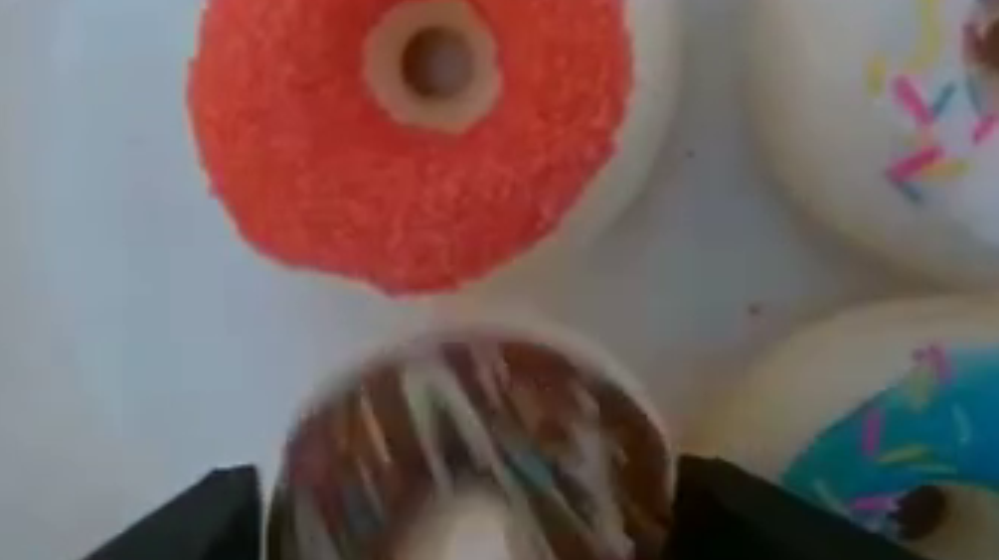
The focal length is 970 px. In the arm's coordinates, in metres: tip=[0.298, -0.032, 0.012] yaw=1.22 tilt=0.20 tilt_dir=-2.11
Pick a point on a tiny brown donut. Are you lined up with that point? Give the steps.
Tiny brown donut: at (469, 516)
Going straight down, the gripper lands at: (458, 484)
Error right in the picture ≈ 0.003 m
Error up in the picture ≈ 0.006 m, after correcting for the viewing angle (in raw pixels, the point is below the landing spot)
Picture right, in the arm's axes = (cos(yaw), sin(yaw)) = (cos(1.22), sin(1.22)) = (0.344, 0.939)
Picture up, in the arm's axes = (-sin(yaw), cos(yaw)) = (-0.939, 0.344)
Move = error right × picture right + error up × picture up = 0.003 × (0.344, 0.939) + 0.006 × (-0.939, 0.344) = (-0.005, 0.005) m
New position = tip + move = (0.298, -0.032) + (-0.005, 0.005) = (0.293, -0.027) m
Length of the move = √((-0.005)² + 0.005²) = 0.007 m
Lined up (within 0.02 m)? 0.007 < 0.02, so yes
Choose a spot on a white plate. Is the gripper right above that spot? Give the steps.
White plate: at (105, 352)
Going straight down, the gripper lands at: (458, 484)
Error right in the picture ≈ -0.045 m
Error up in the picture ≈ 0.011 m
Picture right, in the arm's axes = (cos(yaw), sin(yaw)) = (cos(1.22), sin(1.22)) = (0.344, 0.939)
Picture up, in the arm's axes = (-sin(yaw), cos(yaw)) = (-0.939, 0.344)
Move = error right × picture right + error up × picture up = -0.045 × (0.344, 0.939) + 0.011 × (-0.939, 0.344) = (-0.026, -0.038) m
New position = tip + move = (0.298, -0.032) + (-0.026, -0.038) = (0.272, -0.070) m
Length of the move = √((-0.026)² + (-0.038)²) = 0.046 m
Lined up (within 0.02 m)? 0.046 ≥ 0.02, so no
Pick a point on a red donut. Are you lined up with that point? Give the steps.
Red donut: at (436, 67)
Going straight down, the gripper lands at: (458, 484)
Error right in the picture ≈ -0.003 m
Error up in the picture ≈ 0.046 m
Picture right, in the arm's axes = (cos(yaw), sin(yaw)) = (cos(1.22), sin(1.22)) = (0.344, 0.939)
Picture up, in the arm's axes = (-sin(yaw), cos(yaw)) = (-0.939, 0.344)
Move = error right × picture right + error up × picture up = -0.003 × (0.344, 0.939) + 0.046 × (-0.939, 0.344) = (-0.044, 0.013) m
New position = tip + move = (0.298, -0.032) + (-0.044, 0.013) = (0.254, -0.019) m
Length of the move = √((-0.044)² + 0.013²) = 0.046 m
Lined up (within 0.02 m)? 0.046 ≥ 0.02, so no
